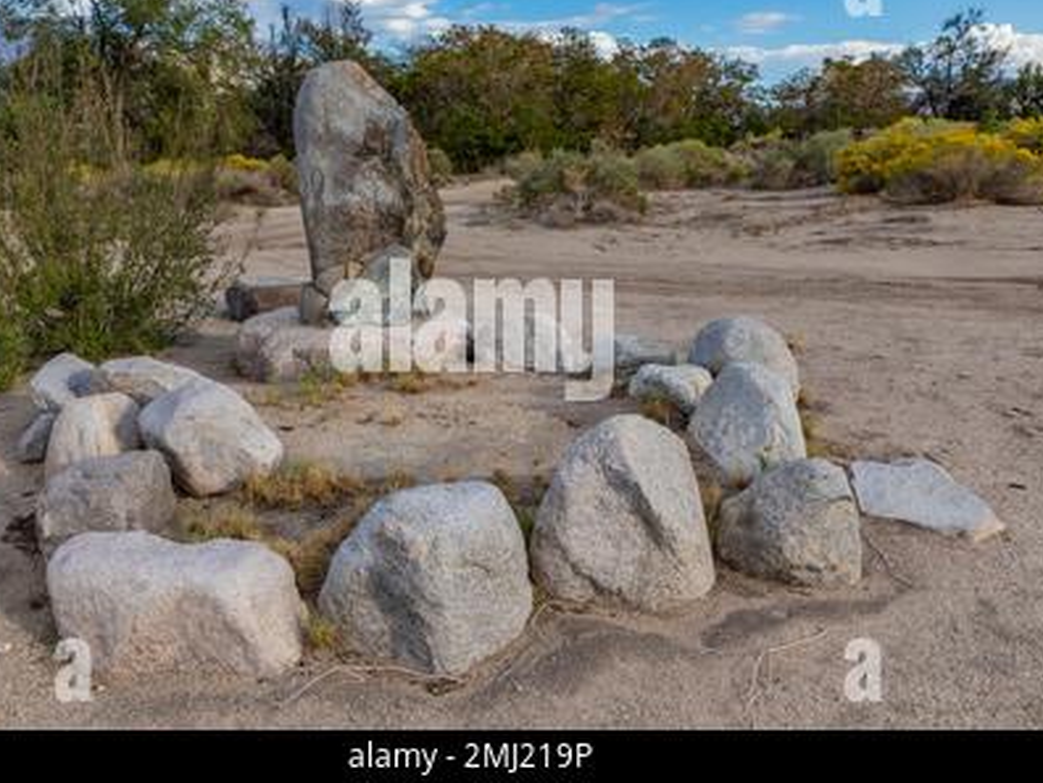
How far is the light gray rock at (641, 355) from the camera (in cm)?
569.5
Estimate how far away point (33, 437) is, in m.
4.516
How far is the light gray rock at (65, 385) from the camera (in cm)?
480.9
